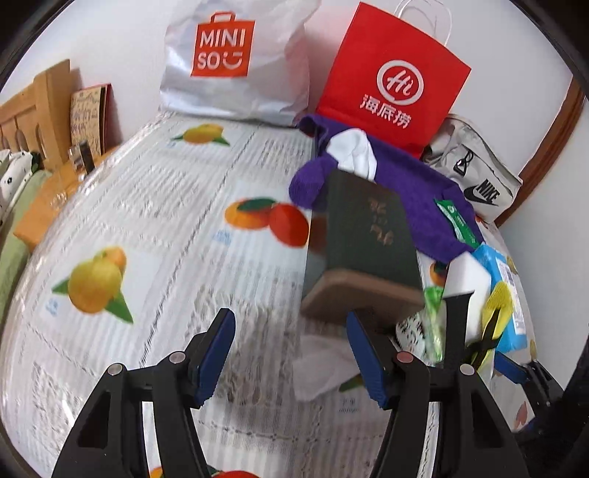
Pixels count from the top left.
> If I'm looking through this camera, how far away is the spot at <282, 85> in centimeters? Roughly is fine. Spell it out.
Twenty-six centimetres.
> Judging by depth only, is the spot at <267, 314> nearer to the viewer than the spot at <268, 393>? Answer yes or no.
No.
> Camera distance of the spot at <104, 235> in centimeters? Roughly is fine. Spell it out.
Fifteen centimetres.
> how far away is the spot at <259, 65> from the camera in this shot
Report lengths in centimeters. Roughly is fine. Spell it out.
Twenty-two centimetres.
